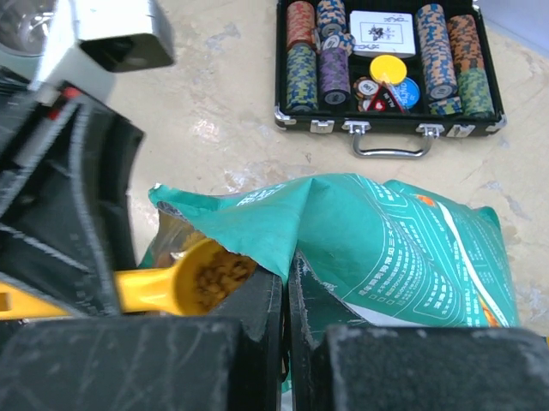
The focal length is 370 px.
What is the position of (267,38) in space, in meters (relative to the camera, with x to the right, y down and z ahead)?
(-0.010, -0.245, 0.548)

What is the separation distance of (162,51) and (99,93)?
0.046 meters

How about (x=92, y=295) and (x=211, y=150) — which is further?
(x=211, y=150)

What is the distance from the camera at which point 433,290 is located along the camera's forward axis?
15.7 centimetres

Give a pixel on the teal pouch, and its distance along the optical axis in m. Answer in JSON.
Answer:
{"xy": [398, 249], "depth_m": 0.151}

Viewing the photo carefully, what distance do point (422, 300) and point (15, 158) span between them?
0.682ft

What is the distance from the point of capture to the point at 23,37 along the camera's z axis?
1.674 ft

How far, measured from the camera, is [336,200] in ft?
0.475

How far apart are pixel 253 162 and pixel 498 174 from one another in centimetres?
32.5

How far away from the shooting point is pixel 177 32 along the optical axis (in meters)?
0.547

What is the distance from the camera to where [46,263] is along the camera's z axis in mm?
198

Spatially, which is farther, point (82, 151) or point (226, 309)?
point (82, 151)

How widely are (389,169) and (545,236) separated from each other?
0.214m

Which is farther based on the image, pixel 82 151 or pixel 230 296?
pixel 82 151

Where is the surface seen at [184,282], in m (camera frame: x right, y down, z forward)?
(-0.050, 0.043, 0.208)

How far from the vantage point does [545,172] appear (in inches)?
19.06

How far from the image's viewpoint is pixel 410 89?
502mm

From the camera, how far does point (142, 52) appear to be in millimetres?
207
